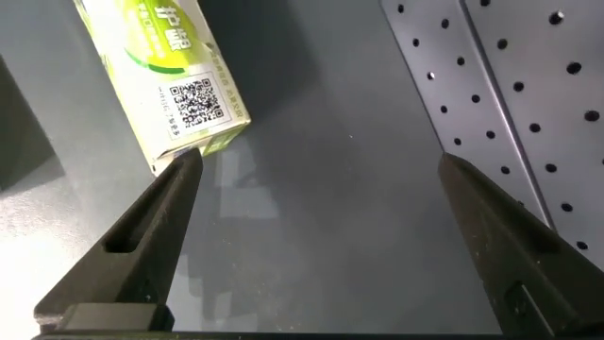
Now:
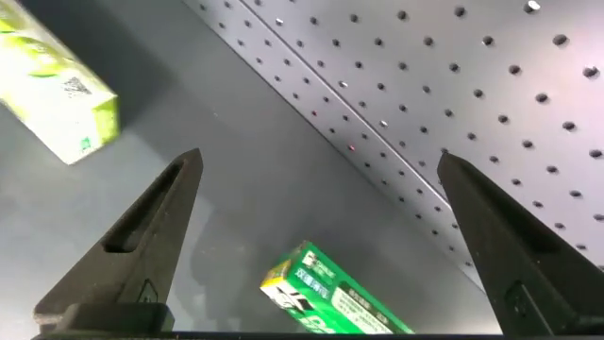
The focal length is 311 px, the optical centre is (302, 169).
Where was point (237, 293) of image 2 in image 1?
out of view
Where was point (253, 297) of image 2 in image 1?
out of view
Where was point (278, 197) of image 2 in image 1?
[384, 268]
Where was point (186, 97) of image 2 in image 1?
[319, 98]
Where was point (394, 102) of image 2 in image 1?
out of view
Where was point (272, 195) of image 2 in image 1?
[378, 262]
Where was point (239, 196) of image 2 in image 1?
[340, 255]
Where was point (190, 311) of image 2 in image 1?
out of view
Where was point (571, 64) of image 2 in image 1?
out of view
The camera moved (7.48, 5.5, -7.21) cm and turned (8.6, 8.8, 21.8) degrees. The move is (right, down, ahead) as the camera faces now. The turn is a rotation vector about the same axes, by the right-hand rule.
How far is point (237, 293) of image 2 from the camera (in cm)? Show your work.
Match in image 1: out of view, so can't triangulate
Depth ≈ 23.5 cm
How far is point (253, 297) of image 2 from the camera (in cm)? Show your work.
Match in image 1: out of view, so can't triangulate
Depth ≈ 24.0 cm
